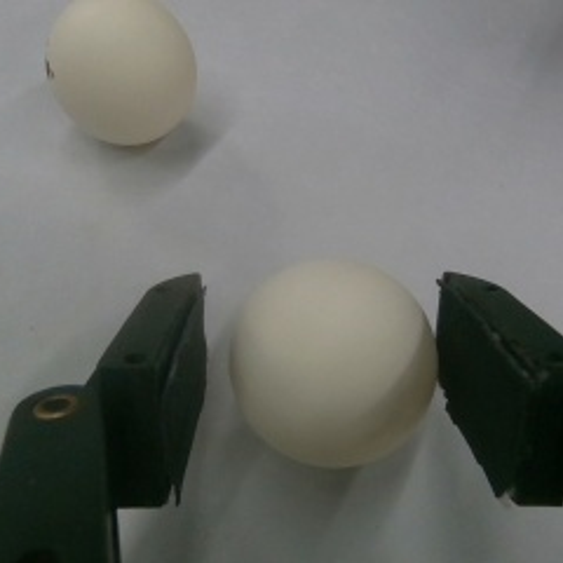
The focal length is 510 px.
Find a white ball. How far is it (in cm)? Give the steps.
Position in the image: (331, 346)
Edge pixels: (231, 363), (435, 363)
Span in the image = 435 - 231 = 204 px
True span ≈ 3.3 cm
Distance from the camera = focal length * true span / span in the image = 510 * 3.3 / 204 = 8.2 cm
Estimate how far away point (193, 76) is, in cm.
14.0
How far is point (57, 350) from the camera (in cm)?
11.7
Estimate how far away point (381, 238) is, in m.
0.15
